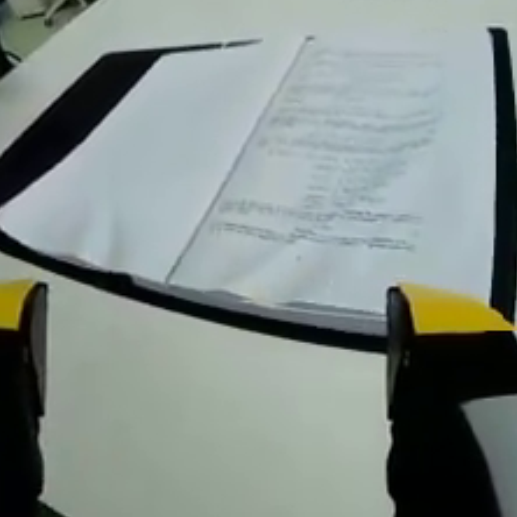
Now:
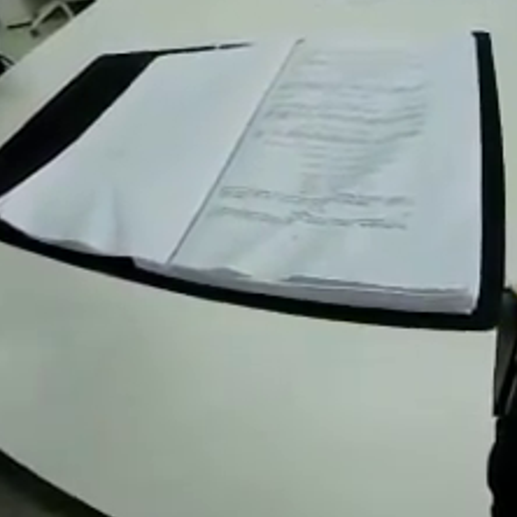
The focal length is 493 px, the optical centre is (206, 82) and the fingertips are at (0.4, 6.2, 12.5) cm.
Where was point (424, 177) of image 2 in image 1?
[436, 190]
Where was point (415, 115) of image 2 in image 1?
[428, 121]
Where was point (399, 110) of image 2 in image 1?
[411, 116]
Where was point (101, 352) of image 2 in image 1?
[97, 374]
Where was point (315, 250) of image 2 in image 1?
[319, 271]
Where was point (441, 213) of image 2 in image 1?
[452, 229]
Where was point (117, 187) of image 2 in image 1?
[117, 198]
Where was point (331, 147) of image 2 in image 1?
[340, 158]
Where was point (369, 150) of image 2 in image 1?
[379, 160]
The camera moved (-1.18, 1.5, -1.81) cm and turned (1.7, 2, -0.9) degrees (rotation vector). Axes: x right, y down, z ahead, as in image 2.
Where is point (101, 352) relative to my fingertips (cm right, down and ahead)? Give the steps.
Same point in image 1: (97, 374)
Lens distortion: too large to triangulate
Depth ≈ 25.4 cm
Right of the camera ≈ -6.2 cm
Down from the camera ≈ 15.9 cm
From the fingertips = (right, down, depth) - fingertips = (-6.2, 15.9, 25.4) - (0.4, 6.2, 12.5) = (-6.6, 9.7, 12.9) cm
Would closing now pinch that exact spot? no
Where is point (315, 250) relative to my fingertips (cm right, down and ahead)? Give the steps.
Same point in image 1: (319, 271)
Lens distortion: too large to triangulate
Depth ≈ 26.4 cm
Right of the camera ≈ 6.2 cm
Down from the camera ≈ 9.5 cm
From the fingertips = (right, down, depth) - fingertips = (6.2, 9.5, 26.4) - (0.4, 6.2, 12.5) = (5.8, 3.3, 13.9) cm
Would closing now pinch that exact spot? no
